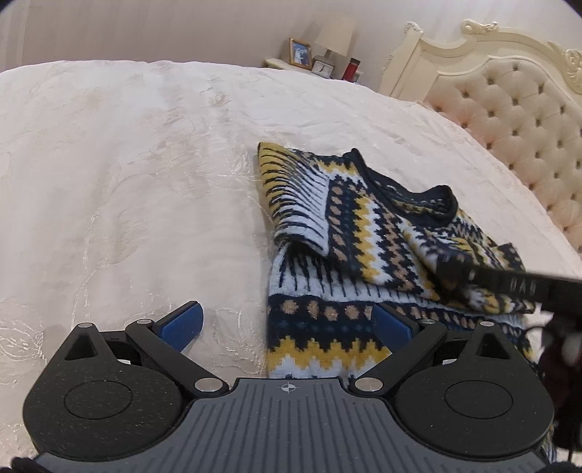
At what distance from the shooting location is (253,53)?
1.06 meters

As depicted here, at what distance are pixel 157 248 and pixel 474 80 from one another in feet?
4.42

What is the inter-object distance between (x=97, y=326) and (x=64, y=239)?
0.209ft

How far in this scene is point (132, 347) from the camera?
0.08 m

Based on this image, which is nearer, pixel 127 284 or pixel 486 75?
pixel 127 284

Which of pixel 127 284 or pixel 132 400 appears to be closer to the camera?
pixel 132 400

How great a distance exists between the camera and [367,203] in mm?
279

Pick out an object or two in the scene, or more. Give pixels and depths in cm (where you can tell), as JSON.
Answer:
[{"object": "lamp", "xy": [335, 35], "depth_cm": 110.0}, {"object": "bare bedspread", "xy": [120, 181], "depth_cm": 17.7}, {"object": "tufted headboard", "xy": [509, 106]}]

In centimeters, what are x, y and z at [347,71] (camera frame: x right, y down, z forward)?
(31.1, -88.9, 117.9)

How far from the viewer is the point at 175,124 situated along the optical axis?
9.62 inches

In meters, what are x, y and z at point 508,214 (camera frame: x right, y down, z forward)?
(0.608, -0.081, 0.561)

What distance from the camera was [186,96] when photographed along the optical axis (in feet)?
0.97

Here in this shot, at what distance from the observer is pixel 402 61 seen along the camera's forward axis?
1.01 m

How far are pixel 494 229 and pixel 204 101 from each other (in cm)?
59.0

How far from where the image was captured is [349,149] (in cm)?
36.8

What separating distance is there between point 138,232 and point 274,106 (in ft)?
1.00

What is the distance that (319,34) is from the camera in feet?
3.69
